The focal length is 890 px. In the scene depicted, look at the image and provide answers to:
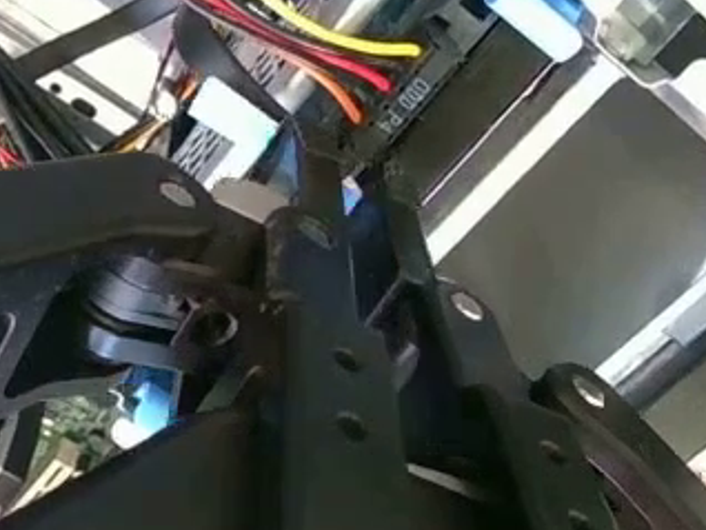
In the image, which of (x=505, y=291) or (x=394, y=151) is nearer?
(x=394, y=151)

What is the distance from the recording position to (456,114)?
0.16 metres

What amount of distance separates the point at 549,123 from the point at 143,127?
0.12 m

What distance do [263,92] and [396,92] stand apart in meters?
0.03

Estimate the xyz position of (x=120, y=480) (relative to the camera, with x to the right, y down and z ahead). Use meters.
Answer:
(-0.019, 0.018, 0.072)

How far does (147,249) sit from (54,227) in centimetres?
1.4

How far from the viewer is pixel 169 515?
7.2 centimetres

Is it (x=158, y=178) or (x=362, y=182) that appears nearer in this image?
(x=158, y=178)

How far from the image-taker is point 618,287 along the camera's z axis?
8.36 inches

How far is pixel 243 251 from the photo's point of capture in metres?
0.11

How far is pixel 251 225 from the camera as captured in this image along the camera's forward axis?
117 mm

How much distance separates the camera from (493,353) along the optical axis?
11.9 cm

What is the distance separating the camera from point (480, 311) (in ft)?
0.42

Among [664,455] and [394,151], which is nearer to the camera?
[664,455]

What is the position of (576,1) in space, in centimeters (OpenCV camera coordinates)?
(3.6, -4.3, 14.4)

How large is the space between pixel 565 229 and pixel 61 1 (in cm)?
17.9

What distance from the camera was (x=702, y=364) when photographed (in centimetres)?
16.6
